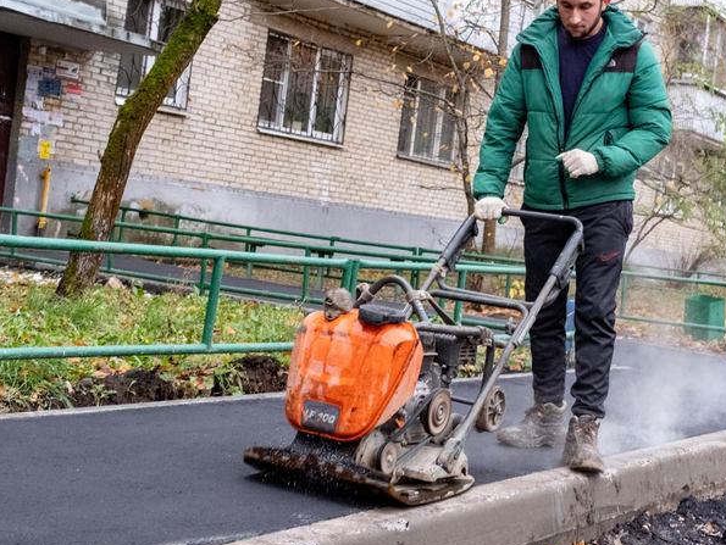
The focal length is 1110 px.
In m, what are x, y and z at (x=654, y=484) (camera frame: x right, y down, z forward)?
(1.31, 0.95, 4.99)

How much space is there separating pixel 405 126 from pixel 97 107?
21.5 ft

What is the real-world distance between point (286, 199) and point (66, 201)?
3.94m

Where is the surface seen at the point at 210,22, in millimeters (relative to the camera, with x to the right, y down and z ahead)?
(-1222, -2006, 8892)

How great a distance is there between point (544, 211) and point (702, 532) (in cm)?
159

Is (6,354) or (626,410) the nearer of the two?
(6,354)

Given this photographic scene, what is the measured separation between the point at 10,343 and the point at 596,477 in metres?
3.32

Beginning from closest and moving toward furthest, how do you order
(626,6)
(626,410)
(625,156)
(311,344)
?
(311,344), (625,156), (626,410), (626,6)

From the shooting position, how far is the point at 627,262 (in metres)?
20.7

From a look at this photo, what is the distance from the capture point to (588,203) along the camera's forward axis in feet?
15.4

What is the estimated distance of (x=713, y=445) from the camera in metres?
5.53

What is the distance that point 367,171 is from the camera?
64.4 ft

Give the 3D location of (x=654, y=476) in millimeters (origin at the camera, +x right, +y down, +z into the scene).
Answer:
(1308, 913, 4989)

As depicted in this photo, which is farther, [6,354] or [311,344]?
[6,354]

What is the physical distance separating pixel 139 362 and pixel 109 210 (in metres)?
2.55

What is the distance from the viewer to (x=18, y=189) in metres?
15.0

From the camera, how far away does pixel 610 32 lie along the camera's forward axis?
15.0ft

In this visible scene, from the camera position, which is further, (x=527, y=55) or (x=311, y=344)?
(x=527, y=55)

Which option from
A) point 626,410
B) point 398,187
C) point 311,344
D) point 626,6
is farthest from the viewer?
point 398,187

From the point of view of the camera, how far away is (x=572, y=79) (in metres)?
4.68

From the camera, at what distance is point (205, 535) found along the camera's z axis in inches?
137

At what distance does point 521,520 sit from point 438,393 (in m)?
0.59

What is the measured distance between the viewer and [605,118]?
4.61m
